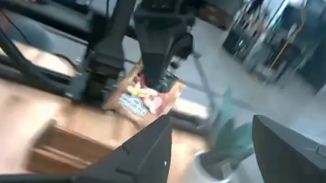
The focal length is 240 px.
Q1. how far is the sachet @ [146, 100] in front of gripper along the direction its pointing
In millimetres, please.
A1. 132

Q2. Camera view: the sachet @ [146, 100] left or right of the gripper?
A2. left

